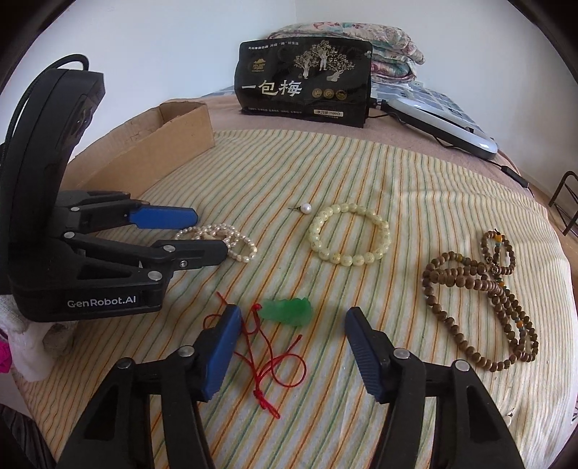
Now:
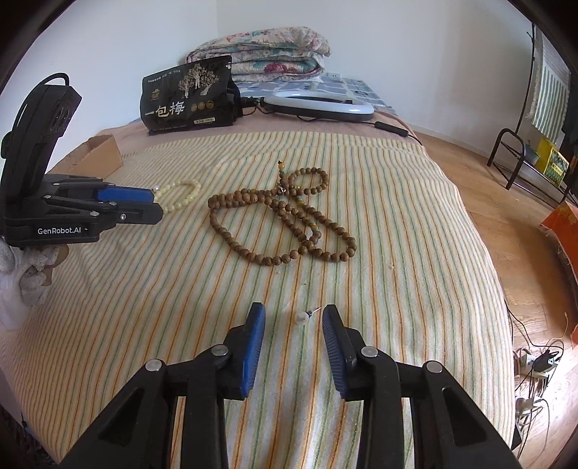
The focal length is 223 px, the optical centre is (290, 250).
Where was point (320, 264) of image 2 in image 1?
[519, 365]
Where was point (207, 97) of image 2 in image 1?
[338, 85]
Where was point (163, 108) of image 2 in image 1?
[271, 85]
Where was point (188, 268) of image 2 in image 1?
hidden
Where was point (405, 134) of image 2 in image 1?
[524, 185]
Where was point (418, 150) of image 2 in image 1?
[543, 213]
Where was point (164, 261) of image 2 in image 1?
hidden
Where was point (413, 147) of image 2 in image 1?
[540, 209]
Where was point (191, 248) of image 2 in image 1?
[411, 345]
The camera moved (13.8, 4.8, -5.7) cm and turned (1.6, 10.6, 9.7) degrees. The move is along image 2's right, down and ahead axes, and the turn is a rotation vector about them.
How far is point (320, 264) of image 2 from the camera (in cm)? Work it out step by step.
Match in image 1: (519, 365)
Lens distortion: too large to triangulate
Estimated depth ≈ 16.1 cm
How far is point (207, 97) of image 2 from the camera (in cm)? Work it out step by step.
Match in image 1: (338, 85)
Lens distortion: too large to triangulate
Estimated depth ≈ 33.0 cm
